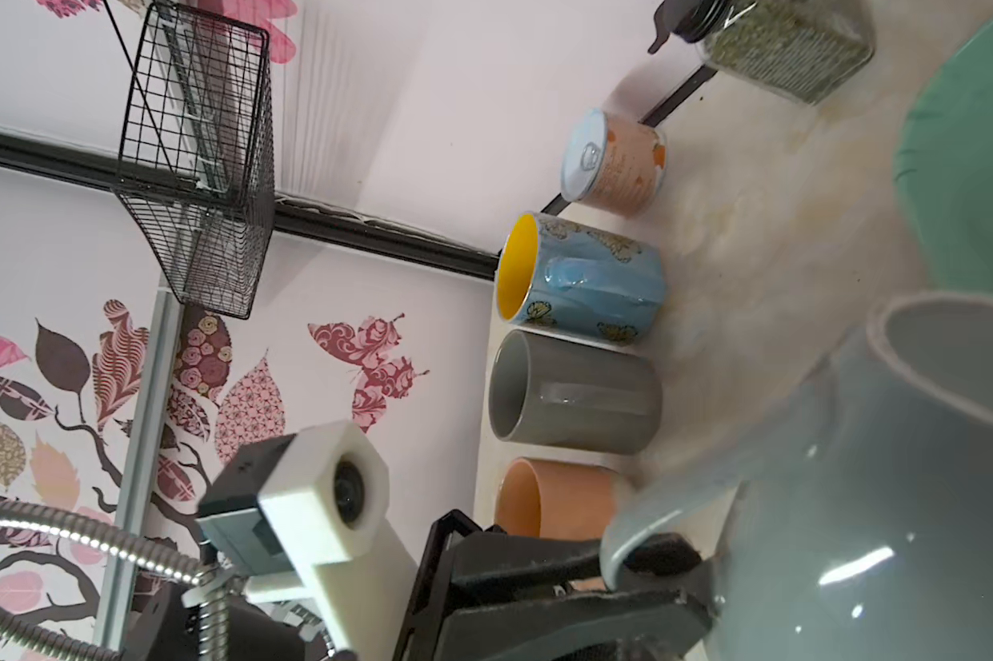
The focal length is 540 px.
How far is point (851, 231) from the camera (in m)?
0.28
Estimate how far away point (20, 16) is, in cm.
49.7
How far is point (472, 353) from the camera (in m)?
0.87
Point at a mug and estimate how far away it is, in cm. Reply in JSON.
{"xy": [579, 279], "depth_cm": 38.1}
